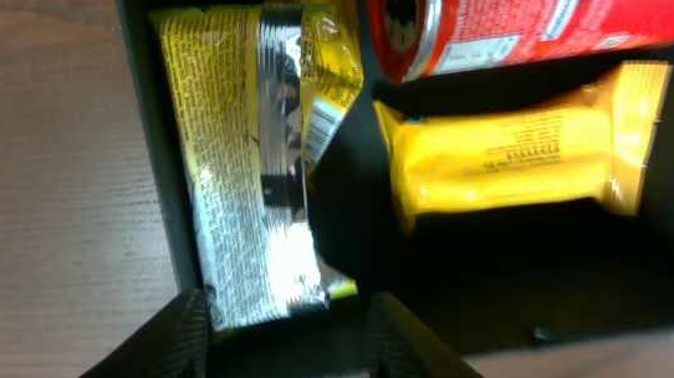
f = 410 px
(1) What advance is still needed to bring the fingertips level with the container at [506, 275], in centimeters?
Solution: 6.9
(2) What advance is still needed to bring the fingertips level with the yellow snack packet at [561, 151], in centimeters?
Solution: 7.9
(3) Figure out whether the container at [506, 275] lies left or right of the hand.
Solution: right
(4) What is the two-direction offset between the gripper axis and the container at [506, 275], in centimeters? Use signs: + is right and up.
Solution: (10.0, -5.0)
